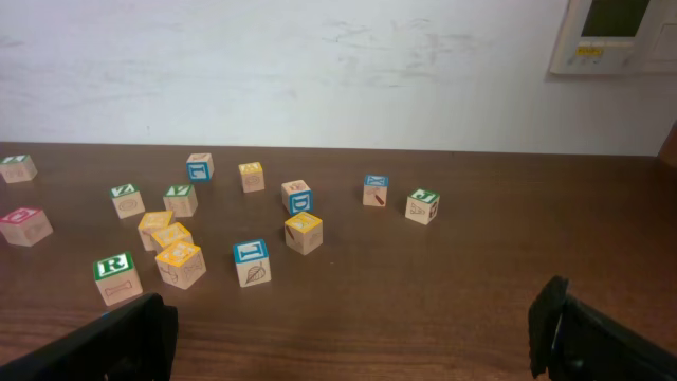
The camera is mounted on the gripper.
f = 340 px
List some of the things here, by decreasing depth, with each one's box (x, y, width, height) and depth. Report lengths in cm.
wooden alphabet block: [186, 153, 29, 29], 50.6 cm
wooden alphabet block: [239, 162, 25, 31], 48.1 cm
wooden alphabet block: [363, 175, 25, 31], 45.2 cm
wooden alphabet block: [281, 180, 32, 36], 42.8 cm
wooden alphabet block: [109, 184, 36, 35], 42.7 cm
wooden alphabet block: [163, 185, 35, 32], 42.2 cm
wooden alphabet block: [405, 188, 35, 36], 42.0 cm
wooden alphabet block: [0, 207, 53, 40], 37.5 cm
wooden alphabet block: [138, 211, 37, 40], 36.9 cm
wooden alphabet block: [285, 212, 38, 43], 35.9 cm
wooden alphabet block: [151, 222, 43, 31], 34.7 cm
wooden alphabet block: [234, 239, 38, 48], 32.3 cm
wooden alphabet block: [155, 240, 51, 50], 31.6 cm
wooden alphabet block: [94, 251, 49, 55], 30.3 cm

